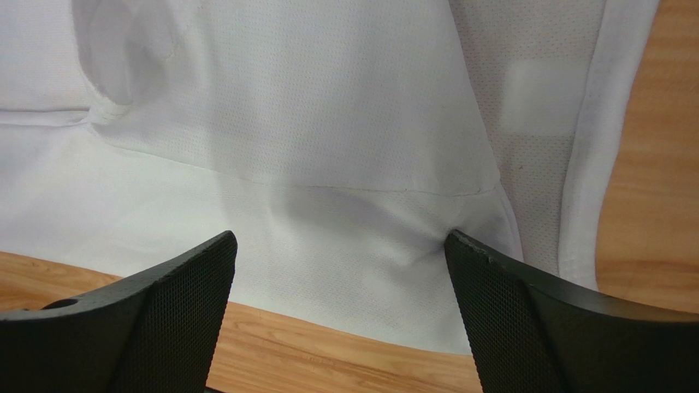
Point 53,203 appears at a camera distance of 23.2 centimeters.
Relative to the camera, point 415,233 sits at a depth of 15.3 centimeters.
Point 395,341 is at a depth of 18.6 centimeters.
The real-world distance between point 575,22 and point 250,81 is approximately 12.0 centimeters.
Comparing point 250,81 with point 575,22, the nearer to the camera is point 575,22.
